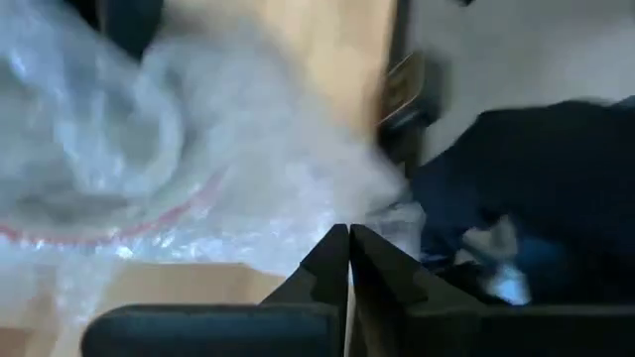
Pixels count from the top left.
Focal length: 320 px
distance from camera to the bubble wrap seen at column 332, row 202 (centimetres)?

22.3 cm

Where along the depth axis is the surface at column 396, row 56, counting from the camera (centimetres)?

27.3 cm

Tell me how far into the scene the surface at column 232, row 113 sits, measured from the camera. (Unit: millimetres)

217 mm

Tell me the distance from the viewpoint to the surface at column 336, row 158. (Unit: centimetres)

23.1 cm

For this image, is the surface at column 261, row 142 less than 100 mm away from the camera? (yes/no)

No

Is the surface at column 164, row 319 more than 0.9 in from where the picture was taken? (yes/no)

Yes

